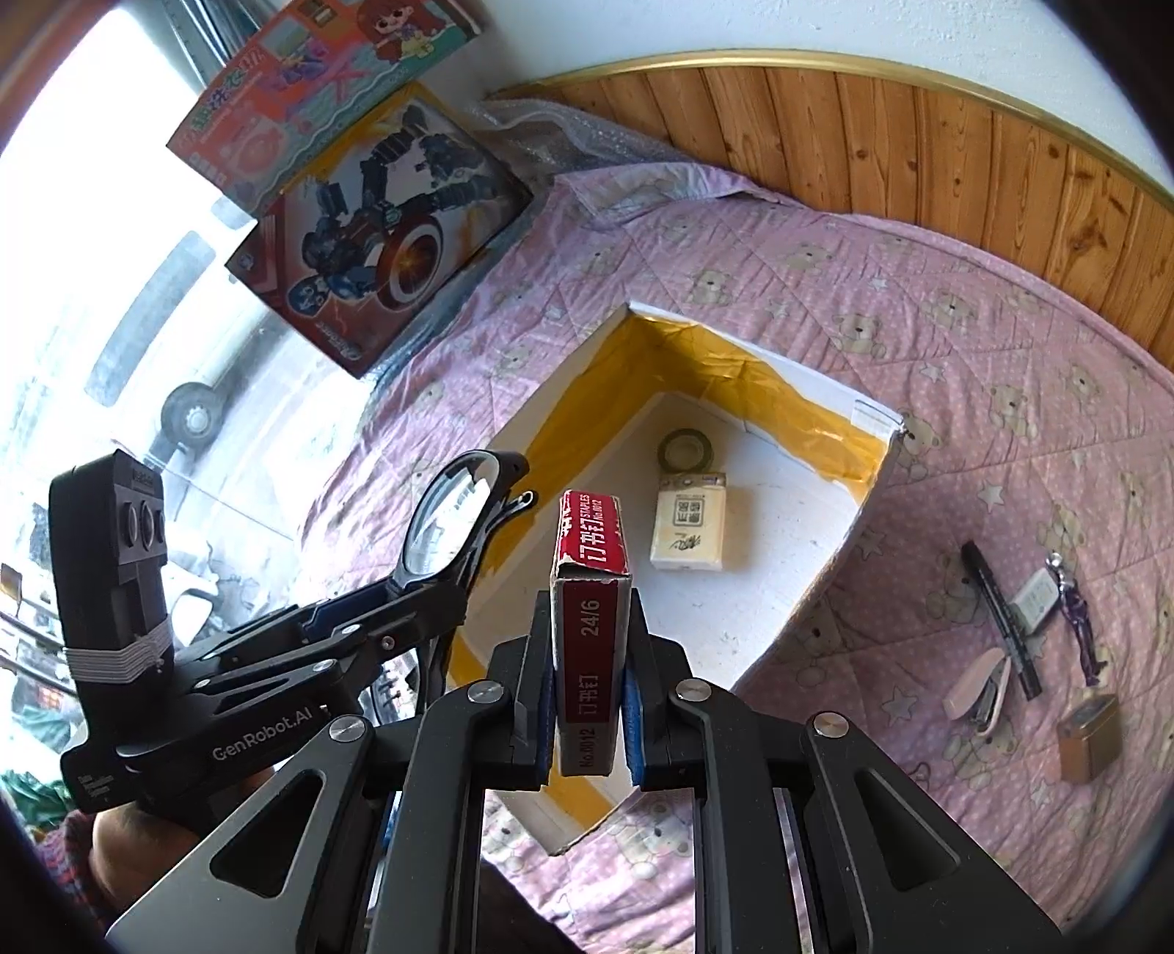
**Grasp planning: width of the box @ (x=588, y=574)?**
Roughly 1.4 centimetres.

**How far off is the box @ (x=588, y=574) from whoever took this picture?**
Roughly 8.1 centimetres.

